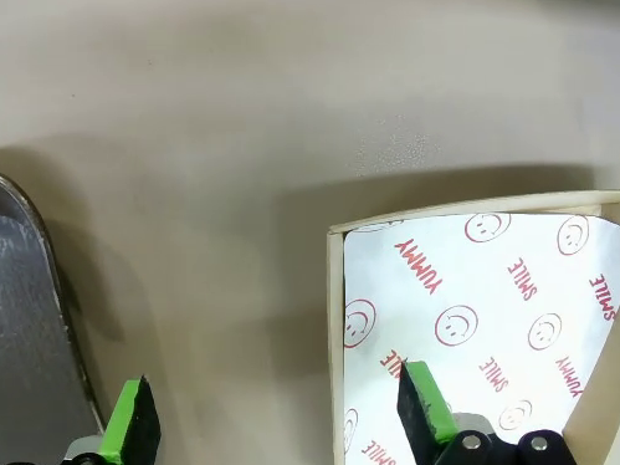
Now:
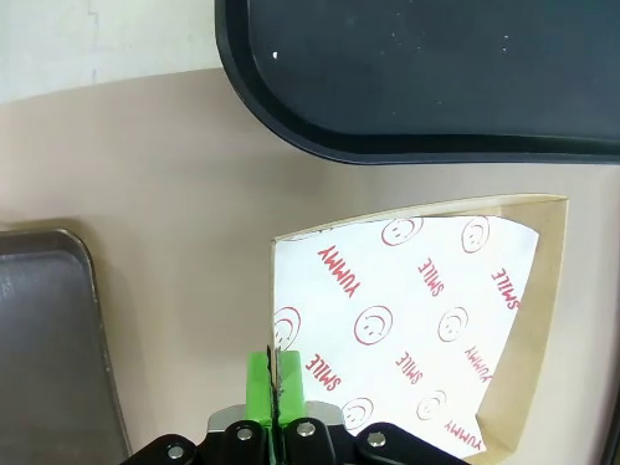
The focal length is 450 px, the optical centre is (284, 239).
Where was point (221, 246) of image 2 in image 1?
[339, 192]
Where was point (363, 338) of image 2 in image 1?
moved
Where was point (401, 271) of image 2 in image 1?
moved
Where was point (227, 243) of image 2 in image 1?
[352, 184]
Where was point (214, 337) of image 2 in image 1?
[315, 373]
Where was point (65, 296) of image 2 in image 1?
[15, 303]
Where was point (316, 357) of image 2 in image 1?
moved
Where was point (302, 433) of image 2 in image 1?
on the gripper
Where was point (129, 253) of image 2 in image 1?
[136, 211]
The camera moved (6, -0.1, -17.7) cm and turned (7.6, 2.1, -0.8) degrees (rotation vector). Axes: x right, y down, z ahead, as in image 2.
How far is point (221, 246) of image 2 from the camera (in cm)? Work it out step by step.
Same point in image 1: (339, 192)
Lens distortion: small
Corrected for the turn = (339, 192) rotated by (-7.6, -2.1, 0.8) degrees = (322, 253)
Parallax in x = 322 - 221 = 101 px
Pixels from centre = 322 - 284 = 38 px
Depth = (focal length · move right - pixels from centre · move ahead) / parallax = (450 · 6 - 38 · (-17.7)) / 101 = (2700 - (-672.6)) / 101 = 3372.6 / 101 = 33.4 cm
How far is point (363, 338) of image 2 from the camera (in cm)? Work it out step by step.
Same point in image 1: it moved, so can't triangulate
Depth by eye ≈ 16.2 cm
